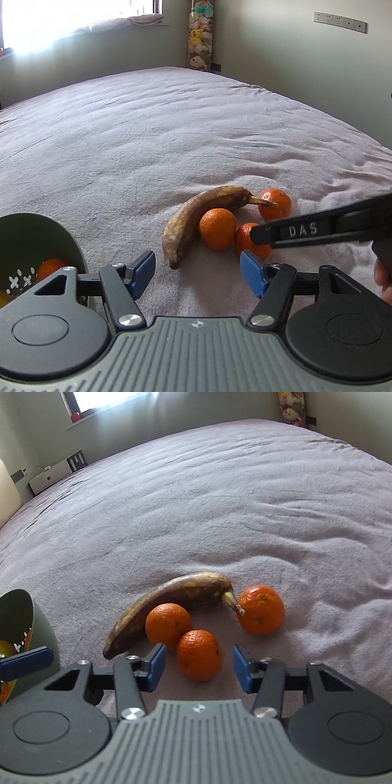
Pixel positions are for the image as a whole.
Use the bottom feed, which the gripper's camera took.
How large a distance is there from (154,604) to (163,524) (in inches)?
8.45

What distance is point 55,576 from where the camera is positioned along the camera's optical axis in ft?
1.335

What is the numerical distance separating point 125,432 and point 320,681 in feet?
7.849

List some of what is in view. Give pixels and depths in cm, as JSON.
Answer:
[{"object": "brown banana", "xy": [166, 593], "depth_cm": 24.4}]

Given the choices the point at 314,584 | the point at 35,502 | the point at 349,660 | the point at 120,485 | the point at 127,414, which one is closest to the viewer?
the point at 349,660

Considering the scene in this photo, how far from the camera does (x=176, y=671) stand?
21.7cm

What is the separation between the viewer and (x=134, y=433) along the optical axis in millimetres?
1763

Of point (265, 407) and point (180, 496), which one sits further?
point (265, 407)

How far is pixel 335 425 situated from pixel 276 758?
2.333m

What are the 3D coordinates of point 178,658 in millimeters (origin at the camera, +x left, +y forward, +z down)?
(16, 197, 63)

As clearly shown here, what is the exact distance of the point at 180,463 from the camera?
2.219 ft

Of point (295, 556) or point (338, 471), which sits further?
point (338, 471)

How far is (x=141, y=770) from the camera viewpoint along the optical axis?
3.5cm

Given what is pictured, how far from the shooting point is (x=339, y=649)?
18.2 centimetres

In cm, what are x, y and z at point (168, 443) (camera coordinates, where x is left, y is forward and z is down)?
(14.4, 99.0, -74.2)

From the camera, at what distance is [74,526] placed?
0.565 m

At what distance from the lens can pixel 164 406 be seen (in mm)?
1617

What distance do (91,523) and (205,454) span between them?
1.486 ft
